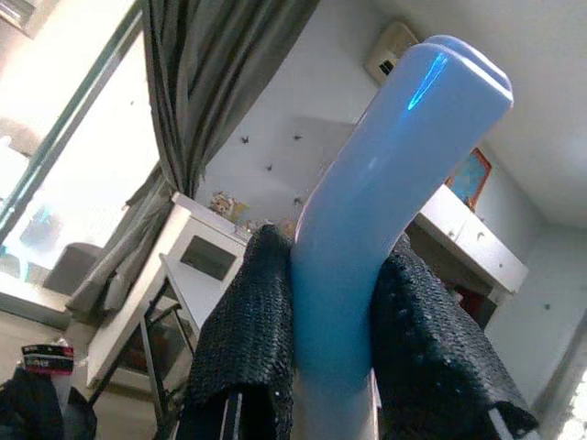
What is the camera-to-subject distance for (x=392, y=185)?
0.073 m

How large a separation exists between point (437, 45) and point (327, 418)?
0.265ft

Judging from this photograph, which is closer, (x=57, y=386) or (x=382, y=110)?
(x=382, y=110)

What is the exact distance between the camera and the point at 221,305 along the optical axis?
0.232 ft

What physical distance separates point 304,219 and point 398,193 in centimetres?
2.0

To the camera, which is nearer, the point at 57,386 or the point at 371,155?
the point at 371,155

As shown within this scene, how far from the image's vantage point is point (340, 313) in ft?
0.247

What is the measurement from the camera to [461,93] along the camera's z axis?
0.230ft

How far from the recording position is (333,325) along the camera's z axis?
75 mm

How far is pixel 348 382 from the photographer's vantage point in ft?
0.256

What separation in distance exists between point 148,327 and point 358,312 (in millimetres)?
1076

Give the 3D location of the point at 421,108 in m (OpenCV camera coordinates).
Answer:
(0.024, -0.020, 0.071)

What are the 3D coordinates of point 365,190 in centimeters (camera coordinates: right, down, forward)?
(1.4, -0.5, 7.3)

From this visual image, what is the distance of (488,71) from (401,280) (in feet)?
0.142

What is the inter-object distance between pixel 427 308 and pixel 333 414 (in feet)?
0.123

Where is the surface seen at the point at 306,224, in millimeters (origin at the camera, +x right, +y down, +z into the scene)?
(3, 2, 78)

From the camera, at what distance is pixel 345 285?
0.074m

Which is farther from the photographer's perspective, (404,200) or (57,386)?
(57,386)

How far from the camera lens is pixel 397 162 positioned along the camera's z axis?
72mm

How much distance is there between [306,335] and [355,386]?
0.053ft

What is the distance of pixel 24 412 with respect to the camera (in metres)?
0.860
